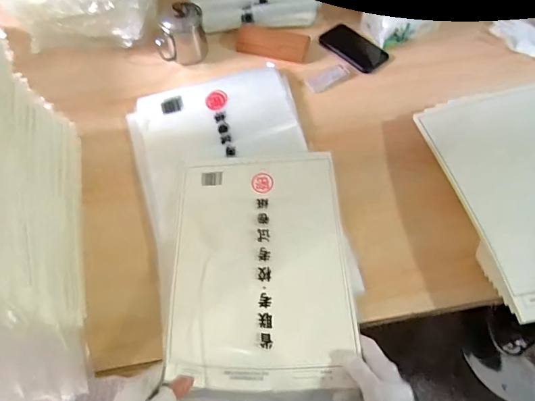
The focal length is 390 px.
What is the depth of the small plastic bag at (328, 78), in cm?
79.6
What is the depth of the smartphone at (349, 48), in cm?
85.0
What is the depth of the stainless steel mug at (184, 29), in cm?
81.4
